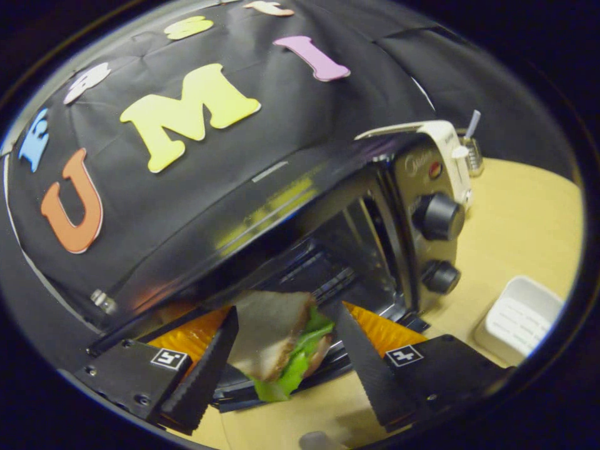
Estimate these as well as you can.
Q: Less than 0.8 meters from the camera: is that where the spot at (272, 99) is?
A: Yes
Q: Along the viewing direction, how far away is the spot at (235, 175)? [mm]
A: 480 millimeters
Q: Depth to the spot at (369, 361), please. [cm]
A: 7.0 centimeters
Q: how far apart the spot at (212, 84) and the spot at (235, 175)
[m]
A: 0.333 meters
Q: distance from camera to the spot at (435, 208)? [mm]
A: 106 millimeters
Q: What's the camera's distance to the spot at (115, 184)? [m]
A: 0.366 meters
